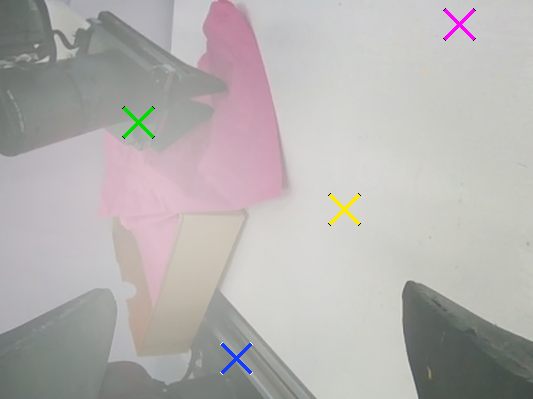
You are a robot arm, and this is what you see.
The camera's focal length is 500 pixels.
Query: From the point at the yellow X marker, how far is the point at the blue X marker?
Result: About 21.7cm apart.
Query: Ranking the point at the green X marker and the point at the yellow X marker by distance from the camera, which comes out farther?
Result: the point at the green X marker
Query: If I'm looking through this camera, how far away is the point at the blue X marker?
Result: I'd say 47.3cm.
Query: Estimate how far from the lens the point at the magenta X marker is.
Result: It's about 25.4cm away.
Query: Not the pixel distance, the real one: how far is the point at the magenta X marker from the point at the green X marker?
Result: roughly 26.0cm
